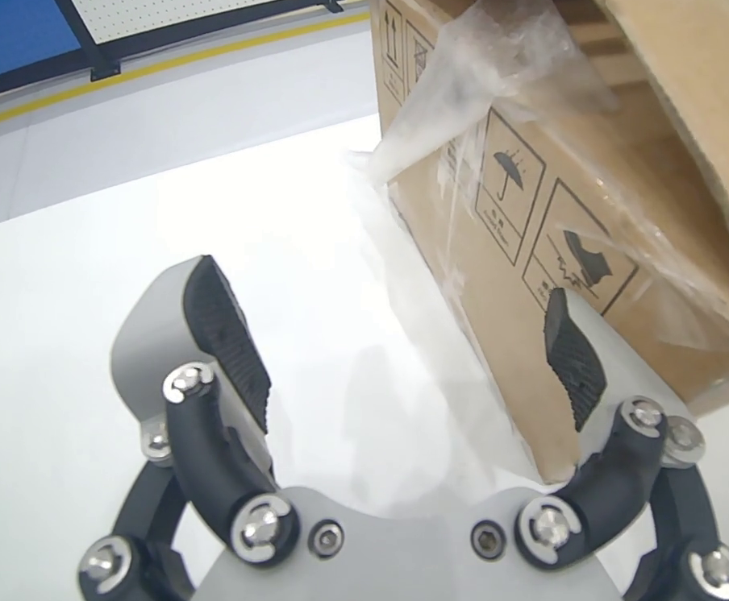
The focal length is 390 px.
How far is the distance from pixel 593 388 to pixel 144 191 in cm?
38.1

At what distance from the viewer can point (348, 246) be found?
0.291m

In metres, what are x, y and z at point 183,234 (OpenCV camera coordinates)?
(-0.144, -0.053, 0.316)

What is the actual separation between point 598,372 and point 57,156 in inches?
74.05

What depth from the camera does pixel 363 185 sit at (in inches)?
12.70

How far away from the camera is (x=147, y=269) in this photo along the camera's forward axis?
0.991 feet

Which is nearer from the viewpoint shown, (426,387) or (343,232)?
(426,387)

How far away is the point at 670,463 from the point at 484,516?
0.134 feet

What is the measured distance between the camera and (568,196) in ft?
0.313

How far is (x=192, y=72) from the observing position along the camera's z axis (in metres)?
1.710

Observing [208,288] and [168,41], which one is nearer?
[208,288]

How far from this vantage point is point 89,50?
1.711 m

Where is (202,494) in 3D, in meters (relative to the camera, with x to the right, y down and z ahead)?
(-0.029, 0.035, 0.075)

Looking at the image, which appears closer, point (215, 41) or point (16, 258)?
point (16, 258)

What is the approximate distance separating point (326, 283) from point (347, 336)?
45mm

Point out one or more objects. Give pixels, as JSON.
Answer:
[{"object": "box", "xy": [697, 108]}]

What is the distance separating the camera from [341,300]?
26.7 cm

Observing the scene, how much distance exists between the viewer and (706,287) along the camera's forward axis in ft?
0.238
